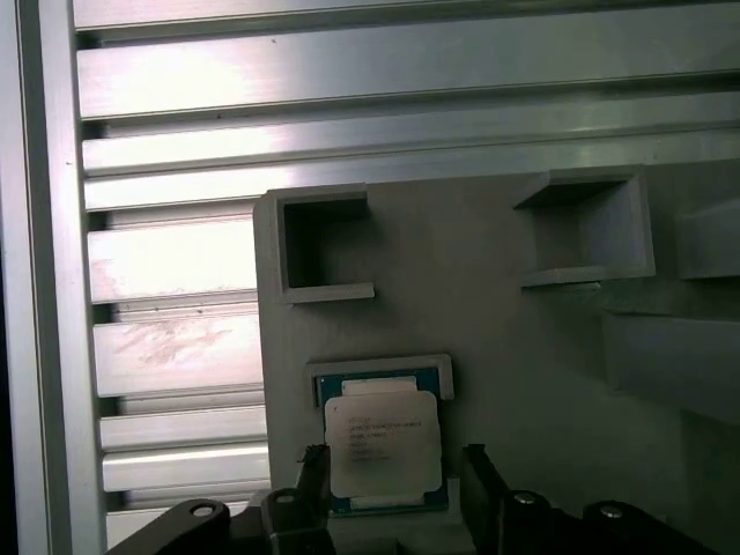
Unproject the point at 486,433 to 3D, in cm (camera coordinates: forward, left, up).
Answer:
(18.8, -4.9, -6.2)

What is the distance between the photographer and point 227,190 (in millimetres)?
197

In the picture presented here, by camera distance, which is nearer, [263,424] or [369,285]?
[369,285]

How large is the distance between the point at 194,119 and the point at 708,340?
0.207 metres

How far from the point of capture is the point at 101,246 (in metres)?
0.196

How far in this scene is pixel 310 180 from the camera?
0.648 feet

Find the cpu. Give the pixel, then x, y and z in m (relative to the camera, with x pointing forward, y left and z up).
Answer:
(382, 445), at (0.172, -0.005, -0.061)

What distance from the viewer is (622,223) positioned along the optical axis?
159 millimetres

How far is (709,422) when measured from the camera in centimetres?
18.9

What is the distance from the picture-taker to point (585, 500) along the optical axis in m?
0.188

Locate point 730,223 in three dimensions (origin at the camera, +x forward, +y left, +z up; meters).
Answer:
(0.166, -0.133, 0.021)

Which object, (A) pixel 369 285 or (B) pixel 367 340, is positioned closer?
(A) pixel 369 285

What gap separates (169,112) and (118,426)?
13.6 cm

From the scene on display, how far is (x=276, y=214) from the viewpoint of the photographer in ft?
0.493

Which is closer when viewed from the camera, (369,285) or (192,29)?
(369,285)

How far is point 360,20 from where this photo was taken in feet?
0.657

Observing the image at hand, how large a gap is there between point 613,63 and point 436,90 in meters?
0.079

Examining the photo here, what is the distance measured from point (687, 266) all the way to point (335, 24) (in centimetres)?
18.2
